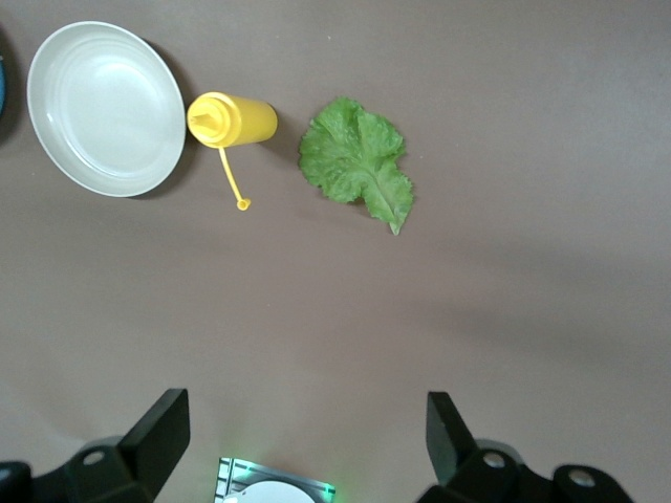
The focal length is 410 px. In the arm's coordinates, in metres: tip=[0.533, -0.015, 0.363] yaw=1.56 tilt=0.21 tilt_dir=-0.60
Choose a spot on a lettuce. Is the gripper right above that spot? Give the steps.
Lettuce: at (350, 149)
Spot straight below the gripper: (361, 216)
Offset right in the image ≈ -0.012 m
Offset up in the image ≈ 0.083 m
Image right, in the arm's axes = (cos(yaw), sin(yaw)) = (cos(1.56), sin(1.56)) = (0.011, 1.000)
Image up, in the arm's axes = (-sin(yaw), cos(yaw)) = (-1.000, 0.011)
Move = offset right × image right + offset up × image up = -0.012 × (0.011, 1.000) + 0.083 × (-1.000, 0.011) = (-0.083, -0.011) m
Goal = tip + move = (0.533, -0.015) + (-0.083, -0.011) = (0.450, -0.026) m
Distance to move = √((-0.083)² + (-0.011)²) = 0.084 m
Lined up (within 0.02 m)? 0.084 ≥ 0.02, so no
